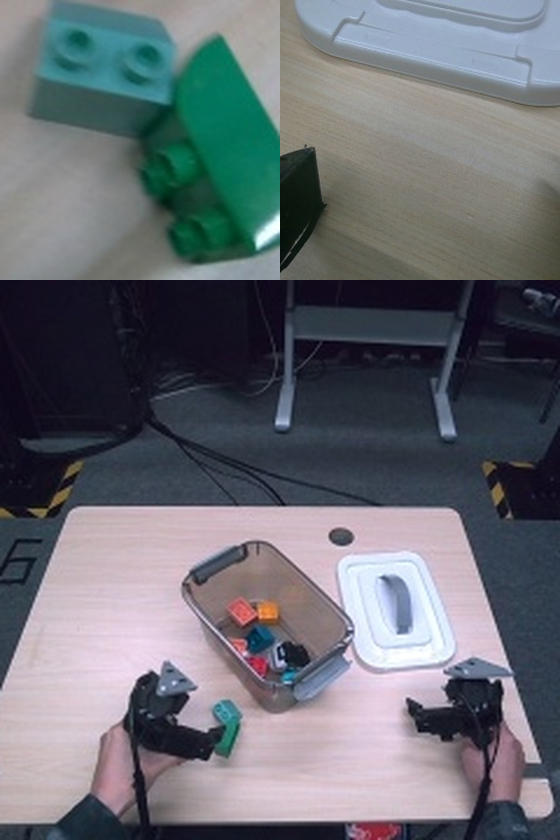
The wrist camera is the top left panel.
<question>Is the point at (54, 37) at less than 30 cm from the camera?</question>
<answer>yes</answer>
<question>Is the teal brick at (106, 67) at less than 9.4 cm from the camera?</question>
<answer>no</answer>
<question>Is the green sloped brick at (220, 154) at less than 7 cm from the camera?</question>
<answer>no</answer>
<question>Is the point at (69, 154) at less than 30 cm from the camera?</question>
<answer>yes</answer>
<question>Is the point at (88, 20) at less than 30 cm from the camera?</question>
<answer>yes</answer>
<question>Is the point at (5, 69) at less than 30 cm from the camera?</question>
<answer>yes</answer>
